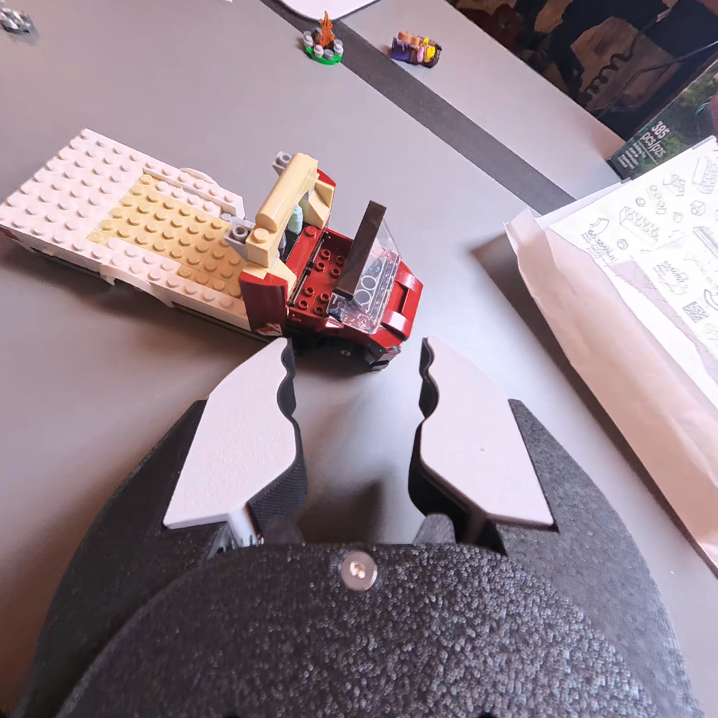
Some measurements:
1. How much further away from here is the dark red cab seen at (341, 295) than pixel (422, 651) in centimetres?
8.0 centimeters
2. Let me check the distance from the dark red cab seen at (341, 295) to pixel (240, 429). Report lengths in centimetres.
6.5 centimeters
3. What's the camera depth reading for pixel (139, 64) in centimetres?
19.9 centimeters
